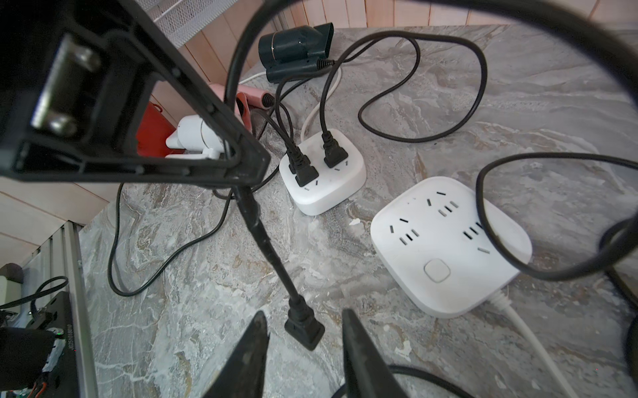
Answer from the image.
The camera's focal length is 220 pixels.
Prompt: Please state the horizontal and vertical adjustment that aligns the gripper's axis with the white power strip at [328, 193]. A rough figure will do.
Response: 1in right, 1in down.

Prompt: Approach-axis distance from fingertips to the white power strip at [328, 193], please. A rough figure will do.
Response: Around 7in.

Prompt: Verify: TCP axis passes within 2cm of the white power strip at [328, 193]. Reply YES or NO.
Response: NO.

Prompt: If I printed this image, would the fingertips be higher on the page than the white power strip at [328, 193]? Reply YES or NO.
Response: NO.

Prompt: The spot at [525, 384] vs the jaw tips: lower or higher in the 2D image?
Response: Lower.

